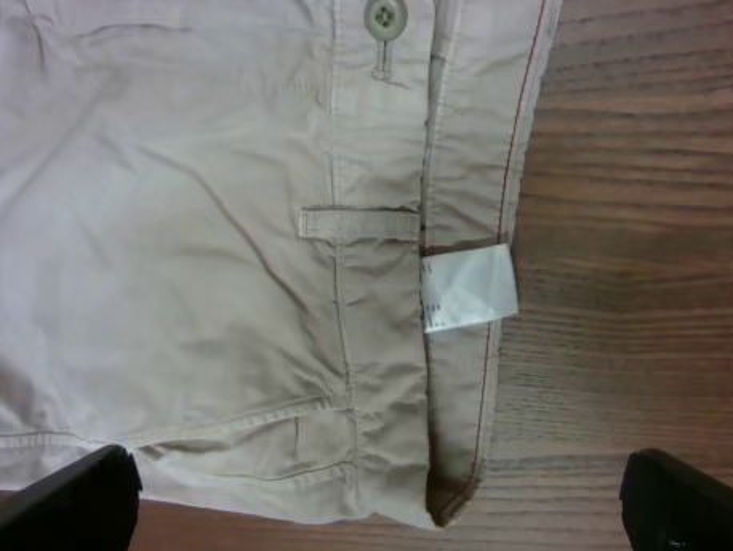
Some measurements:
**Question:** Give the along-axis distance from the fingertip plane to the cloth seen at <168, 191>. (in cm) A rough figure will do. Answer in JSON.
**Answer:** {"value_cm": 19}

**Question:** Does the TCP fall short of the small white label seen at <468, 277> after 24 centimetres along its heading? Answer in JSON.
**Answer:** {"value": false}

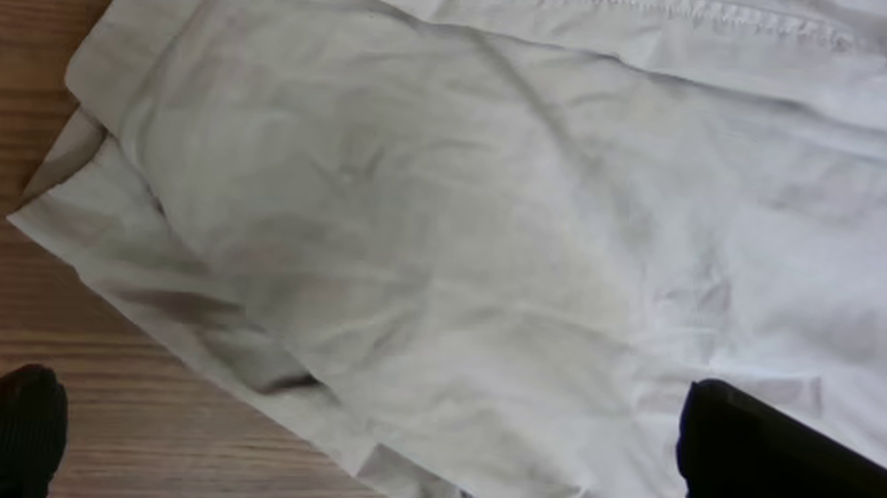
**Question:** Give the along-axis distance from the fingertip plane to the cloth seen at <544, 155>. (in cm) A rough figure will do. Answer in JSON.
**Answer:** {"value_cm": 20}

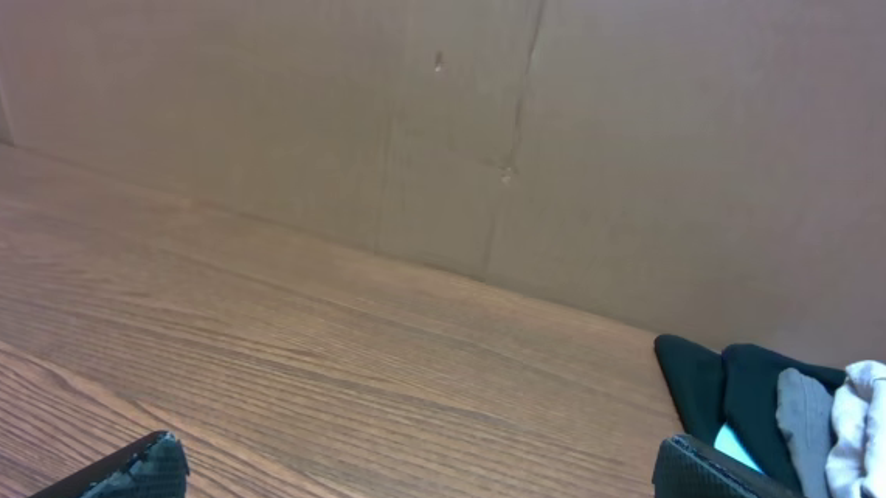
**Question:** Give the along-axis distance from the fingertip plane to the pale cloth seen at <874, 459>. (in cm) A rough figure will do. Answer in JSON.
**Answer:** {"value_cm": 18}

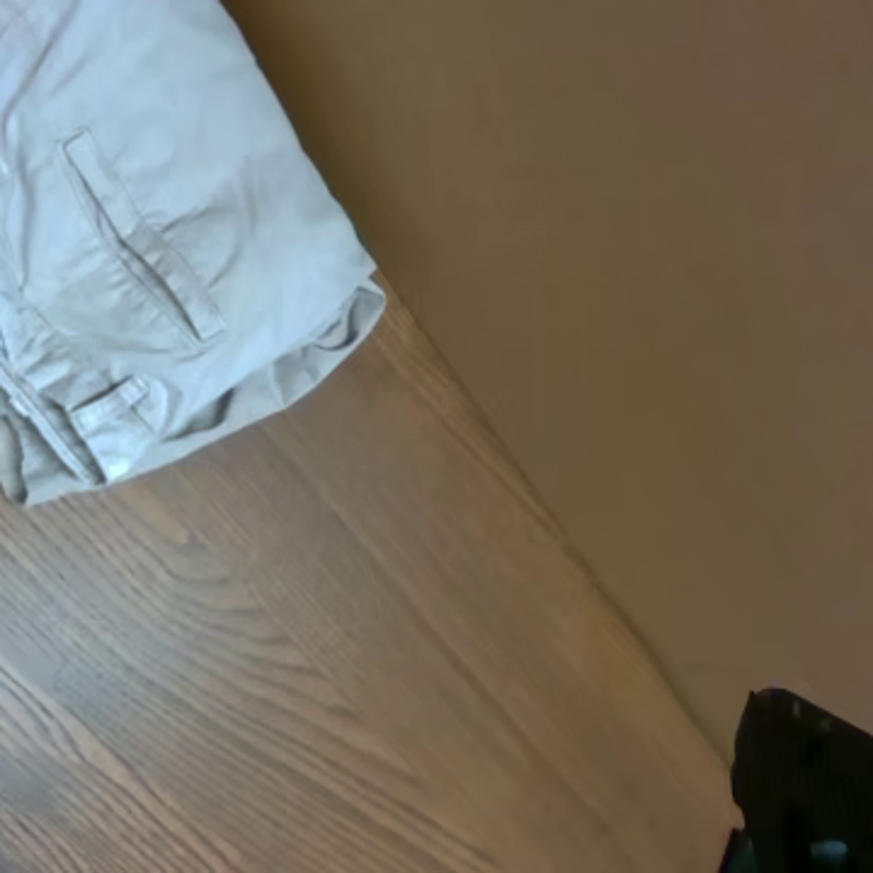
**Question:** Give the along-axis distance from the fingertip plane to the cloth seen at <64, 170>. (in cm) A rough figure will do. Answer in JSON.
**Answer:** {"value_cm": 37}

